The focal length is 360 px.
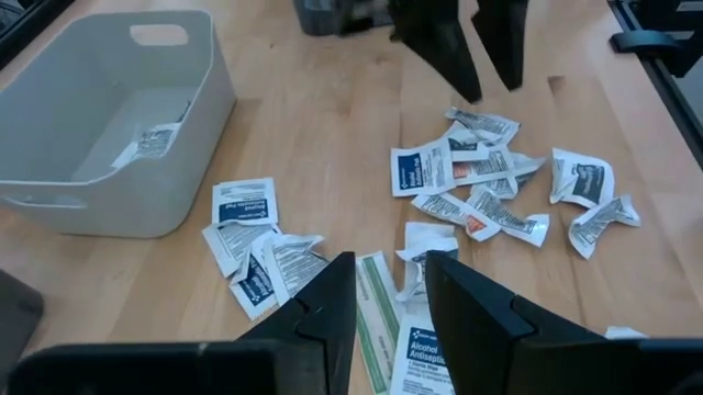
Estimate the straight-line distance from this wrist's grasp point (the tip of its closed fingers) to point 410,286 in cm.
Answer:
12.5

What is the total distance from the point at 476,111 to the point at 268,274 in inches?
9.10

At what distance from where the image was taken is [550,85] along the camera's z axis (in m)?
0.338

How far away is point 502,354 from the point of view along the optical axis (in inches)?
2.43

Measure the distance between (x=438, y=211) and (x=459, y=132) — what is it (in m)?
0.080

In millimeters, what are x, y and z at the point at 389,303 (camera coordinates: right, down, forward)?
(23, 67, 230)

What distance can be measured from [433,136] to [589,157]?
4.83 inches

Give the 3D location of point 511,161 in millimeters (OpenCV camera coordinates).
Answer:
(125, -31, 283)

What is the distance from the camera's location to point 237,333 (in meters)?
0.229

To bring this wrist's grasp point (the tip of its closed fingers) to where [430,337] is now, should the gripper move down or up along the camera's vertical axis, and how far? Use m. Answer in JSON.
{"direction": "down", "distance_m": 0.064}

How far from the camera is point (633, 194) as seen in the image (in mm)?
262

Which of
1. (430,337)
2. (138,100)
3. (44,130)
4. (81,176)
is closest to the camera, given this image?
(430,337)

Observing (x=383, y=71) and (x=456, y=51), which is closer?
(x=456, y=51)

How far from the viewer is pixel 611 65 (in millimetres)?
347

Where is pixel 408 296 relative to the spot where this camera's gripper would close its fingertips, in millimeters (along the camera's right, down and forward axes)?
(24, 41, 114)

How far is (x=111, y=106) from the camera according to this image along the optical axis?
1.172 ft

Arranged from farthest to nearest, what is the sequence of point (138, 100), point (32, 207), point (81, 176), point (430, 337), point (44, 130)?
point (138, 100) → point (81, 176) → point (44, 130) → point (32, 207) → point (430, 337)

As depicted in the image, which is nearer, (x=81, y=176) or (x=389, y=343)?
(x=389, y=343)

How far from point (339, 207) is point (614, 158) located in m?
0.224

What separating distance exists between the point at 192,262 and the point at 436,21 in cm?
23.9

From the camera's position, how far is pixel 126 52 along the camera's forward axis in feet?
1.140

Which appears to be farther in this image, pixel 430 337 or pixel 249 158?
pixel 249 158

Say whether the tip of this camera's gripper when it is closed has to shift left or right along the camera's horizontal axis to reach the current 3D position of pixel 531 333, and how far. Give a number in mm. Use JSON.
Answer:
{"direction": "right", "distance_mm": 20}

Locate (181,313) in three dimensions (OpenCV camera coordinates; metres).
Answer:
(-0.117, 0.077, 0.240)

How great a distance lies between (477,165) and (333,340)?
24.8 cm

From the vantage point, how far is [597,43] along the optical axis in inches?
14.48

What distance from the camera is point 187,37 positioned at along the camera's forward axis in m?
0.342
